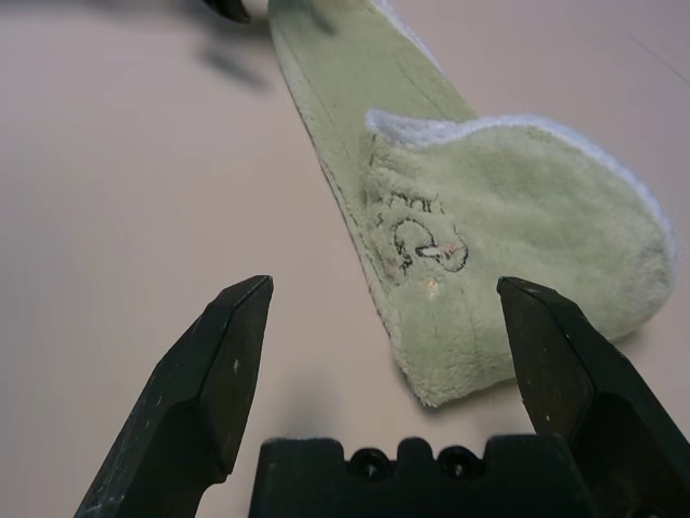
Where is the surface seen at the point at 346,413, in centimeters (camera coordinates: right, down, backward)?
(0.3, 6.1, -16.6)

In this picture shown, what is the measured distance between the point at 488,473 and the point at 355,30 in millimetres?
352

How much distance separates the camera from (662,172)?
0.298 metres

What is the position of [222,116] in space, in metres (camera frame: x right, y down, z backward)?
(-0.072, -0.087, -0.260)

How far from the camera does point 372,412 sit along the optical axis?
16.8cm

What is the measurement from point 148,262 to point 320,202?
0.300 ft

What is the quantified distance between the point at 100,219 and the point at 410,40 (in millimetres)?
273

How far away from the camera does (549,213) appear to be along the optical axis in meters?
0.195

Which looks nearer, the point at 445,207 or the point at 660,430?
the point at 660,430

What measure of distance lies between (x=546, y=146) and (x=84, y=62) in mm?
283

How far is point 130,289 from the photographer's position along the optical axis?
0.596ft

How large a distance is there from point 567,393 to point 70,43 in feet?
1.124

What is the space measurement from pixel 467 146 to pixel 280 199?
101mm

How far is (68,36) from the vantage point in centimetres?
28.3

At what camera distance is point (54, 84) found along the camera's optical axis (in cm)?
25.3

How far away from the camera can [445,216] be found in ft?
0.659

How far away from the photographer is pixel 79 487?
13.7 centimetres

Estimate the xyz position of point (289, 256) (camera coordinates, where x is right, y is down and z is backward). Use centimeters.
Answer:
(-2.5, -0.1, -20.6)

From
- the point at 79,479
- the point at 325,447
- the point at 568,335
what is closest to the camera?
the point at 325,447

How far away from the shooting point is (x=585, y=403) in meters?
0.078

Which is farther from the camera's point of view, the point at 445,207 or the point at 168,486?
the point at 445,207

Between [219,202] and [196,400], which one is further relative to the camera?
[219,202]

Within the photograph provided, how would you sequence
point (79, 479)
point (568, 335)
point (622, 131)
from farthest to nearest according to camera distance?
point (622, 131), point (79, 479), point (568, 335)
